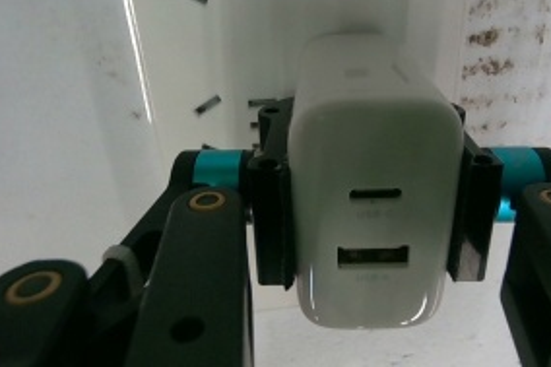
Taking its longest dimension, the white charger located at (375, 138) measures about 69 millimetres.
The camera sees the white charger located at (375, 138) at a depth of 74 millimetres.
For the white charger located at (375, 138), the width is 31 millimetres.
